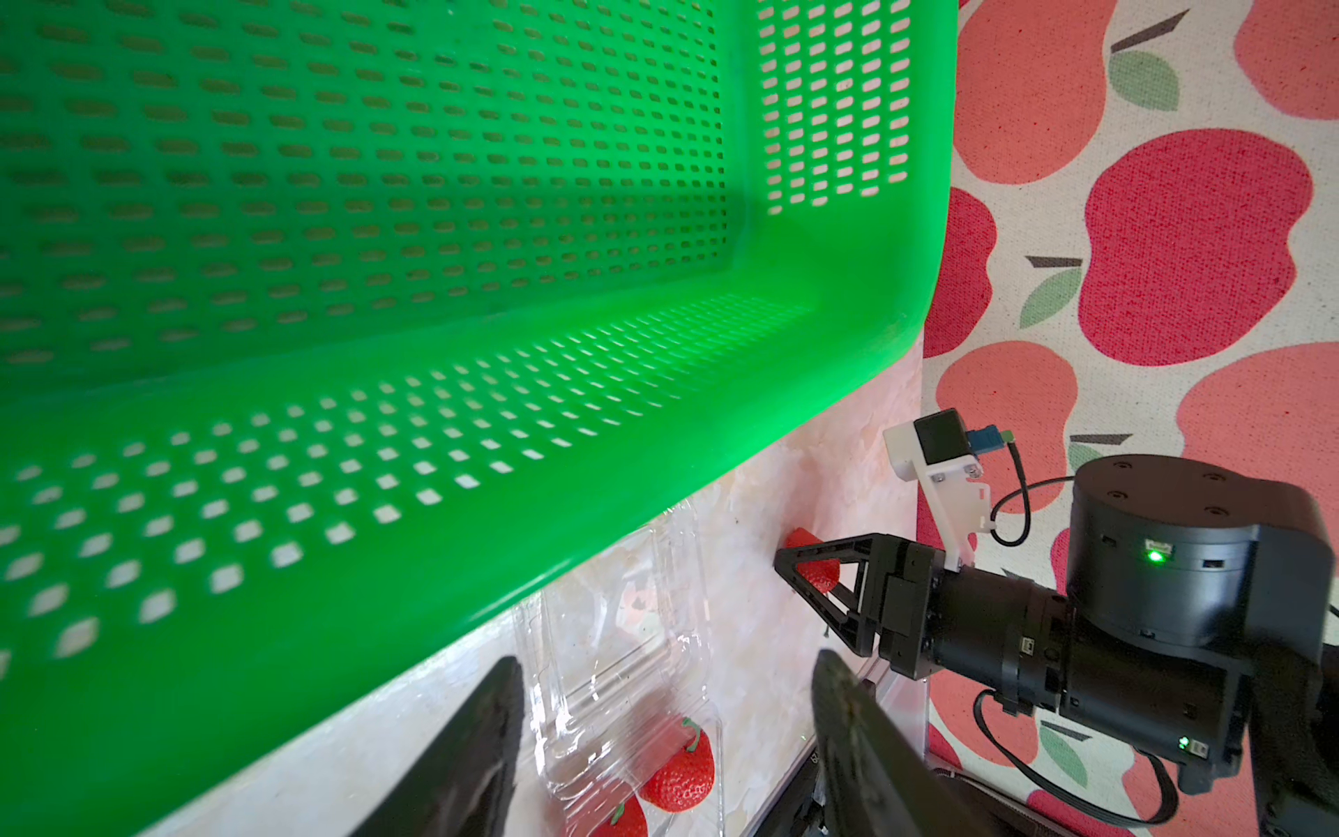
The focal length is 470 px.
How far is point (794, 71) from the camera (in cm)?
23.1
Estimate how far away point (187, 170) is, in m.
0.114
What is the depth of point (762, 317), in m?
0.207
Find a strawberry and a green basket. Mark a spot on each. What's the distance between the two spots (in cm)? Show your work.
Strawberry: pixel (681, 782), depth ~ 23.1 cm
Green basket: pixel (434, 274), depth ~ 15.5 cm
Offset in the image plane ~ 23.0 cm
Depth offset = 23.1 - 15.5 = 7.6 cm
Total distance = sqrt(offset in the image plane**2 + depth offset**2) = sqrt(23.0**2 + 7.6**2) = 24.2 cm
